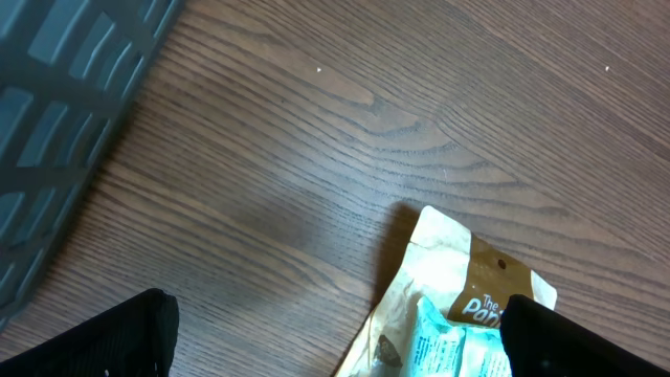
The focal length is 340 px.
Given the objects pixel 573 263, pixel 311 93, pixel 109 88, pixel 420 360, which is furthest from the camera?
pixel 573 263

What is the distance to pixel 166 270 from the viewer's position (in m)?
0.223

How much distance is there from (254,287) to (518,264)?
0.198 metres

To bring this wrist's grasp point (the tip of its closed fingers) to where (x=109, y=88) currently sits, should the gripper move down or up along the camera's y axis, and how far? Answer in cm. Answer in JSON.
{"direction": "up", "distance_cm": 8.0}

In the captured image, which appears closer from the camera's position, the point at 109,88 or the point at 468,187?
the point at 109,88

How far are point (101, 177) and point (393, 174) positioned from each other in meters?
0.194

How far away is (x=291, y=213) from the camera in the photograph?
0.776ft

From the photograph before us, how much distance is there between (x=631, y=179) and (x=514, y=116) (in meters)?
0.124

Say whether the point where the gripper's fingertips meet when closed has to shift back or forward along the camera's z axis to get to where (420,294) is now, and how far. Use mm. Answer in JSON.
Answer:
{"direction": "forward", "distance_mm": 123}

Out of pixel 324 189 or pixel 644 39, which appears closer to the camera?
pixel 324 189

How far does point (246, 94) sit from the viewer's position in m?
0.229

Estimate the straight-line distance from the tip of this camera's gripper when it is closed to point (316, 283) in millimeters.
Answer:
150

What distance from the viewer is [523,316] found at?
0.281 feet

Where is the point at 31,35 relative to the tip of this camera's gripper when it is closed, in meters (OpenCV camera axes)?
(-0.086, -0.078, 0.002)

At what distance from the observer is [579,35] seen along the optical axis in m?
0.273

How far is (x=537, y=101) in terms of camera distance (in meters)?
0.268

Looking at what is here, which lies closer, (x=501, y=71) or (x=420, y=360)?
(x=420, y=360)

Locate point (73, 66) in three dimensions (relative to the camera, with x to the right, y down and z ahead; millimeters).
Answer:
(-95, -44, 122)

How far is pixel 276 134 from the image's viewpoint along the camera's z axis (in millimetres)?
233

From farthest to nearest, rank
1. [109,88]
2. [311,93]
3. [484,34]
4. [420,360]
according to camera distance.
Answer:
[484,34], [311,93], [420,360], [109,88]

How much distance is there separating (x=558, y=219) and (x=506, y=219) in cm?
4.8

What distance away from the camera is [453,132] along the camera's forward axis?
25.7cm

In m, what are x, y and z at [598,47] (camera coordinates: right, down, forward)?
(0.217, -0.116, 0.277)

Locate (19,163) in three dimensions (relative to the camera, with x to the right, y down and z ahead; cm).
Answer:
(-11.0, -0.9, 11.8)

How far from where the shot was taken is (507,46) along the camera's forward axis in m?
0.262

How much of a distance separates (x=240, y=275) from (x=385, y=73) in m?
0.175

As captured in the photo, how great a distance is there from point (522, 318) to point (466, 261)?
0.144m
